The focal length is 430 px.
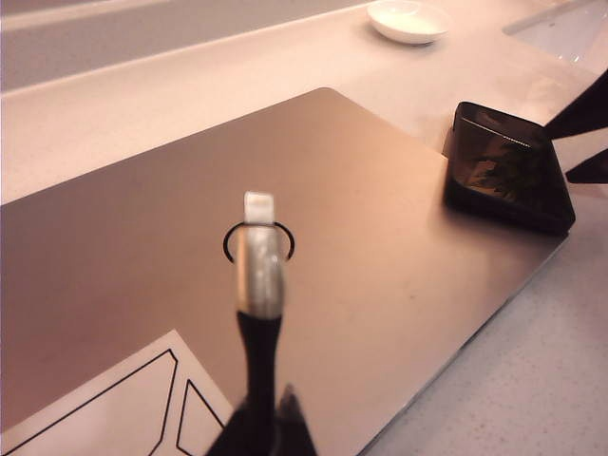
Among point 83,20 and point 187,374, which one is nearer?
point 187,374

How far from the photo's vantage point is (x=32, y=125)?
1.101ft

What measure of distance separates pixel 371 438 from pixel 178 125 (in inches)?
10.95

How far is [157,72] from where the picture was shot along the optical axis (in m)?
0.409

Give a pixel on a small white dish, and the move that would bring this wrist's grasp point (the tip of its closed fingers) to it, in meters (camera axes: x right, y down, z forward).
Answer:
(408, 19), offset (0.131, -0.302, 0.450)

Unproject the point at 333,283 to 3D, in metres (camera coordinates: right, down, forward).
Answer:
(0.012, 0.029, 0.230)

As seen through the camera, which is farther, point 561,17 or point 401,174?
point 561,17

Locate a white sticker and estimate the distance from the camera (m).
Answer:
(115, 409), 0.177 m

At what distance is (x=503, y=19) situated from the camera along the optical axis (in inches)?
23.55

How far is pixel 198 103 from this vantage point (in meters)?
0.380

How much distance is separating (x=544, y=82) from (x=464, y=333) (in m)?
0.375

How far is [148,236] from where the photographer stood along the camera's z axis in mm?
242

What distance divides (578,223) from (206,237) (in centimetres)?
26.1

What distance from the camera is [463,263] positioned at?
248 millimetres

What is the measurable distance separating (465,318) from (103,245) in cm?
19.6

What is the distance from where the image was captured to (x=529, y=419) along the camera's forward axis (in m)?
0.211

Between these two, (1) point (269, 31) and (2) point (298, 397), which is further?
(1) point (269, 31)

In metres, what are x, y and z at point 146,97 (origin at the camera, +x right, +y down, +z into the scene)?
(-0.144, -0.115, 0.378)

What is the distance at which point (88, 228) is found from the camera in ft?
0.794

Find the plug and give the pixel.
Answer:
(258,261)
